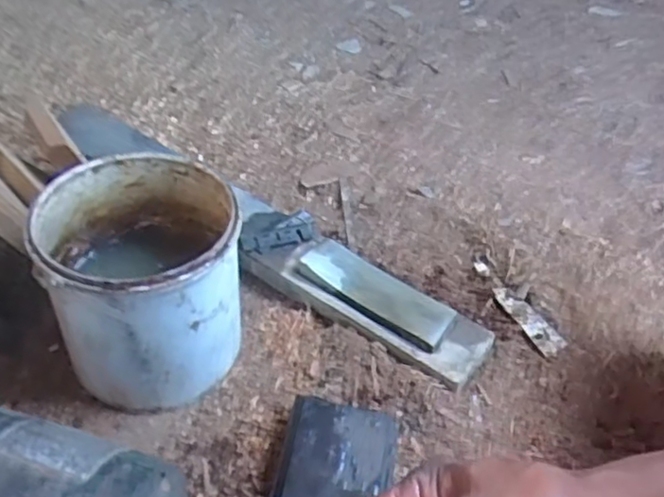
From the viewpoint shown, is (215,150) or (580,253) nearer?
(580,253)

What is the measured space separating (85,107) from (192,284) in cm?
54.5

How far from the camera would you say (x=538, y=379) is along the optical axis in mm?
673

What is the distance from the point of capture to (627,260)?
2.578 feet

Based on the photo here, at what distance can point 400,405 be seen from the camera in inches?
25.20

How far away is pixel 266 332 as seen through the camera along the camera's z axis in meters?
0.719

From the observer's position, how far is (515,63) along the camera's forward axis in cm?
111.7

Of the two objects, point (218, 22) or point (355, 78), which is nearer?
point (355, 78)

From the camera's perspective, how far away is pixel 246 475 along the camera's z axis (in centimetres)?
60.1

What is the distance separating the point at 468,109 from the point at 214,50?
1.487 ft

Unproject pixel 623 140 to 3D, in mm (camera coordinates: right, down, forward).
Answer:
(422, -157, 956)

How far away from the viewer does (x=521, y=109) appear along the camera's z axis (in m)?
1.026

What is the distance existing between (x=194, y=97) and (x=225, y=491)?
2.160 feet

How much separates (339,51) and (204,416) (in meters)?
0.749

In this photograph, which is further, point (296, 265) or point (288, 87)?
point (288, 87)

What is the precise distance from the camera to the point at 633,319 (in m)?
0.728

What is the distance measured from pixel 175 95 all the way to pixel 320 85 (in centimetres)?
23.6

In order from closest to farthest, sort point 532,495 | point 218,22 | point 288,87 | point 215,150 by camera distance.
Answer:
point 532,495, point 215,150, point 288,87, point 218,22

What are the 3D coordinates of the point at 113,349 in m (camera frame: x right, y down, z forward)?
(-0.188, 0.087, 0.569)

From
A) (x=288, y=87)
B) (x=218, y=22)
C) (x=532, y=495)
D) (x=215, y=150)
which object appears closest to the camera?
(x=532, y=495)

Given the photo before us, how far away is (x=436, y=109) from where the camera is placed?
1.034 meters

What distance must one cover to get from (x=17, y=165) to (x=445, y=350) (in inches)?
19.73

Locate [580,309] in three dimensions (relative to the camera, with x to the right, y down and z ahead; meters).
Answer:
(0.279, 0.068, 0.742)
